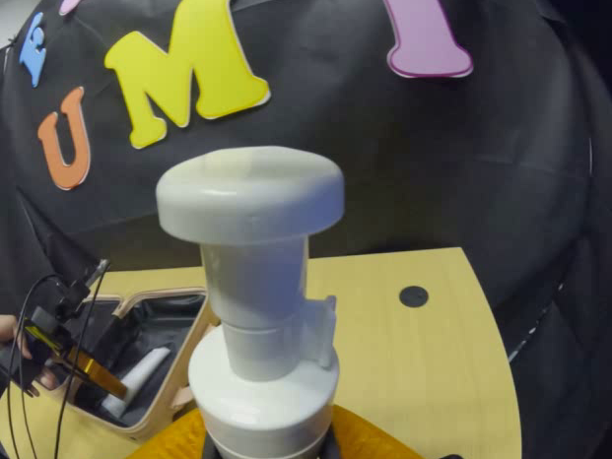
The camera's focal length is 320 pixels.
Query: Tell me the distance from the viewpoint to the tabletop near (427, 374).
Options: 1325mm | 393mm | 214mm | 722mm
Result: 393mm
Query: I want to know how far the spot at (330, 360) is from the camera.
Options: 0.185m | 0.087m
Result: 0.087m
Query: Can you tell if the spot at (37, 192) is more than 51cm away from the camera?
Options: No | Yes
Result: Yes
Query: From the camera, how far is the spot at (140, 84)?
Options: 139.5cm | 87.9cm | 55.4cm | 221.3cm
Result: 55.4cm
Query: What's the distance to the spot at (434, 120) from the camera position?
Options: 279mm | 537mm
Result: 537mm
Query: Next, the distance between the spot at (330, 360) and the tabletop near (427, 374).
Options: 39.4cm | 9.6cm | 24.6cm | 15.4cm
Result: 39.4cm
